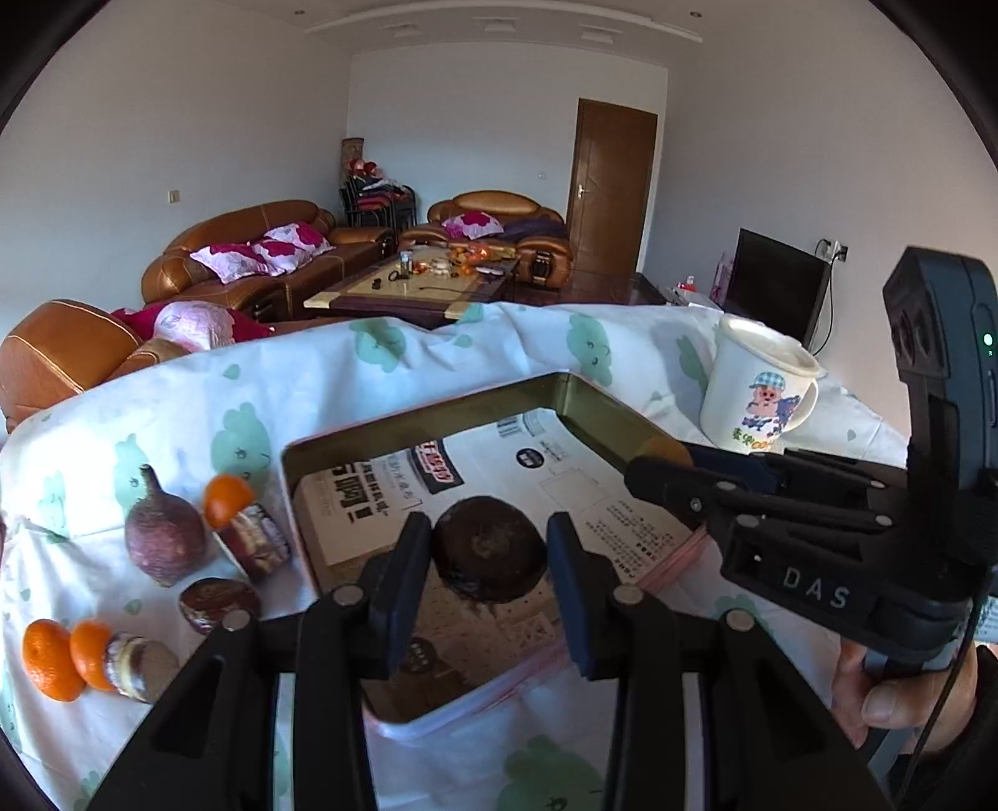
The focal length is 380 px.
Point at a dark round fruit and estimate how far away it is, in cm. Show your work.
Pixel: (486, 547)
Edges: (437, 522), (539, 579)
Size in pixels = √((539 − 437)² + (579 − 522)²) = 117 px
Physical size ≈ 3.6 cm
Depth = focal length × physical size / size in pixels = 380 × 3.6 / 117 = 11.7 cm
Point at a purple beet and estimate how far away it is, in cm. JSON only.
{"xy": [178, 547], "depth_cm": 13.8}
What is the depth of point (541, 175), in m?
3.50
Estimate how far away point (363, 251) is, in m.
2.73
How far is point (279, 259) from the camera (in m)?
2.06
